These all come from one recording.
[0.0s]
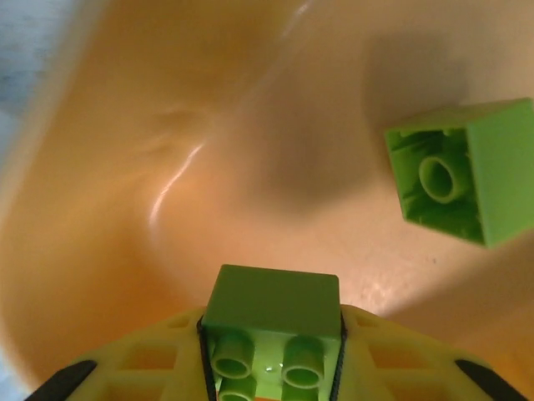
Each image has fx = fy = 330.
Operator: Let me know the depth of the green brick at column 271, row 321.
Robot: 0.073 meters.
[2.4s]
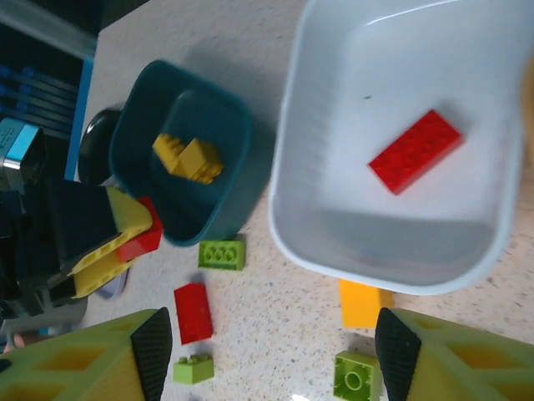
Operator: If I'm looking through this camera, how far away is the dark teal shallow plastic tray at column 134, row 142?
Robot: 0.463 meters.
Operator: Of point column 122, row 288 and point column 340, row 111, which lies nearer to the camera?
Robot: Point column 340, row 111.
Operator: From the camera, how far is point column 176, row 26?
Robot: 0.514 meters.
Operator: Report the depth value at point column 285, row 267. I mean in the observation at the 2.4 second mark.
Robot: 0.327 meters.
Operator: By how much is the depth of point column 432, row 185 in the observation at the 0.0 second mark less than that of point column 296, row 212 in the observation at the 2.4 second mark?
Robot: 0.193 meters.
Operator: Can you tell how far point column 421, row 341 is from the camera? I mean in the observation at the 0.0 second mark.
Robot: 0.068 meters.
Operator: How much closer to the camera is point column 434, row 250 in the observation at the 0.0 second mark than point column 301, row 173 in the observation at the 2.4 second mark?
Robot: 0.170 meters.
